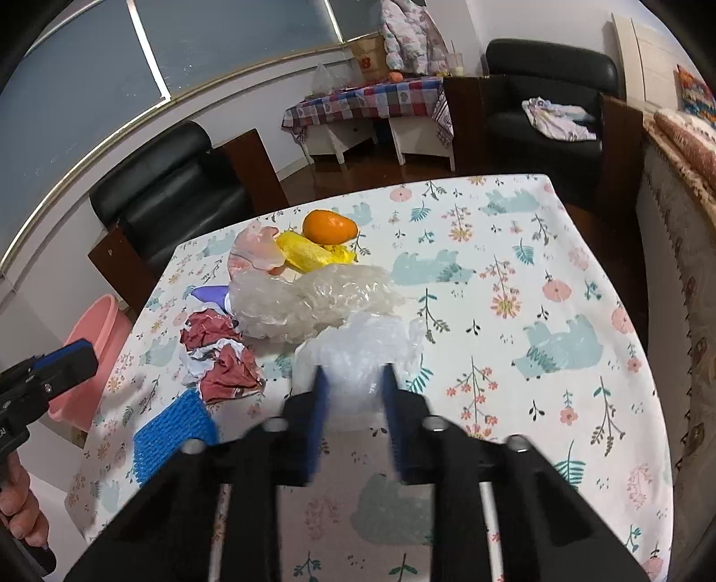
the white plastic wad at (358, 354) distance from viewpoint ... 12.7 centimetres.
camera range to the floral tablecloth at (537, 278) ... 16.8 centimetres.
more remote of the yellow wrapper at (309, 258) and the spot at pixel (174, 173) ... The spot at pixel (174, 173).
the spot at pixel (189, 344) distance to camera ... 17.6 centimetres.
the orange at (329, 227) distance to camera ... 24.6 centimetres.
